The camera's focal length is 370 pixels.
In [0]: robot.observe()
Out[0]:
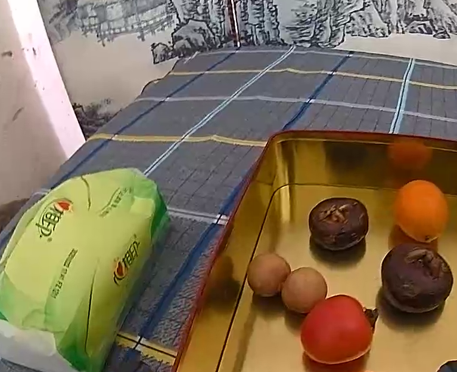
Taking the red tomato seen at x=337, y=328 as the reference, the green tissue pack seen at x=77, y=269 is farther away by 3 cm.
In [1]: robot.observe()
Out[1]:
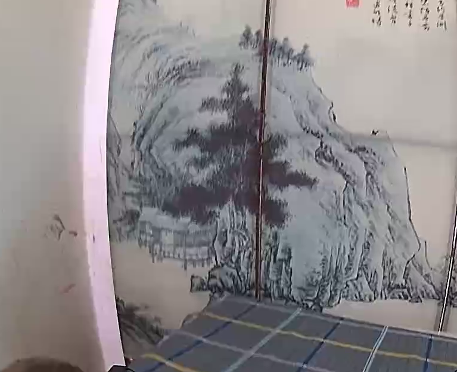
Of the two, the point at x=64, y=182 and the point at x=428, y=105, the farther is the point at x=64, y=182.
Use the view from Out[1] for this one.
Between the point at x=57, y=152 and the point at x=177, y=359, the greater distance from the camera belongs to the point at x=57, y=152.
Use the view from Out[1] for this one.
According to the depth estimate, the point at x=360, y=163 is 83 cm from the camera.
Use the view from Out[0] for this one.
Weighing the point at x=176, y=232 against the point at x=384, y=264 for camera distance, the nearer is the point at x=384, y=264.
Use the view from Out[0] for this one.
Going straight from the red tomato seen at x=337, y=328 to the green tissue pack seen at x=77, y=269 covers 13 cm.
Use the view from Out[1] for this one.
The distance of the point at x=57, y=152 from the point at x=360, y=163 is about 85 cm.
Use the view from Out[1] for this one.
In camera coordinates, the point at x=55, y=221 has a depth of 102 cm.
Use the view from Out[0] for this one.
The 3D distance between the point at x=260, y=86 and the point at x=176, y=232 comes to 29 cm.
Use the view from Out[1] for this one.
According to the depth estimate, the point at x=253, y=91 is 91 cm from the camera.
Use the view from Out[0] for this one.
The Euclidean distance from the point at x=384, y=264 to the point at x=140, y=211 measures 15 cm.
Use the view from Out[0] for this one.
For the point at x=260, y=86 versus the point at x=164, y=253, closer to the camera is the point at x=164, y=253.
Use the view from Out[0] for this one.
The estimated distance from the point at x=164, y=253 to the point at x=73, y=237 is 8 cm.
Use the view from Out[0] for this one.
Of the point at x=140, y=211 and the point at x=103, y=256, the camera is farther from the point at x=140, y=211.
